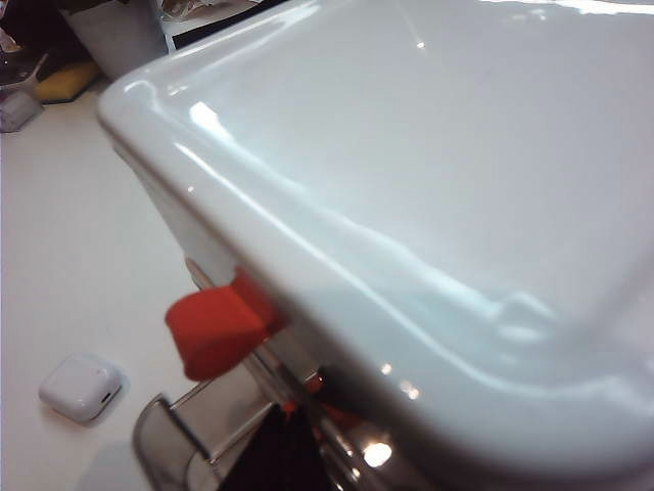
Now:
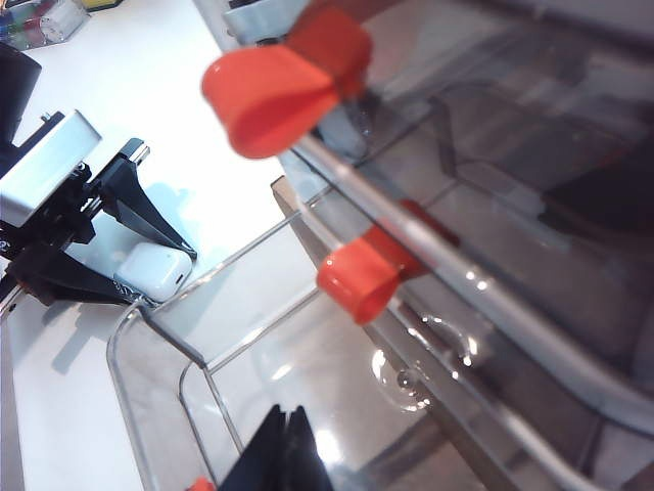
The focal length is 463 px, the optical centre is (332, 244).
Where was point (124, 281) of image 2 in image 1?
[55, 389]
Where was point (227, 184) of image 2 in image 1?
[170, 287]
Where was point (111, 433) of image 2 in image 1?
out of view
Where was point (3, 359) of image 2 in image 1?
out of view
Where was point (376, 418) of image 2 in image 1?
out of view
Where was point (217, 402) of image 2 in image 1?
out of view
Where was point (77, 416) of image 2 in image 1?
out of view
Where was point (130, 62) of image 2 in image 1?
[81, 158]
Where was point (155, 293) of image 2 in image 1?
[87, 402]
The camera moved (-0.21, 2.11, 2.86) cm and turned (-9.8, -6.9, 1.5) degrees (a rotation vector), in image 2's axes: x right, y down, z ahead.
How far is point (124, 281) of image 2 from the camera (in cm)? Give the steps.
Match in image 1: (55, 389)
Lens distortion: small
Without the rotation = (55, 389) rotated by (9.8, 6.9, -1.5) degrees = (137, 305)
Disparity in y = 305 - 281 = 24 px
Pixels from centre = 305 - 244 = 61 px
Depth = (focal length * move down - pixels from centre * move ahead) / disparity = (463 * 2.11 - 61 * 2.86) / 24 = (976.93 - 174.46) / 24 = 802.47 / 24 = 33.4 cm
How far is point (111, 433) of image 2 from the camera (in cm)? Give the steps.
Match in image 1: out of view, so can't triangulate
Depth: about 30.0 cm
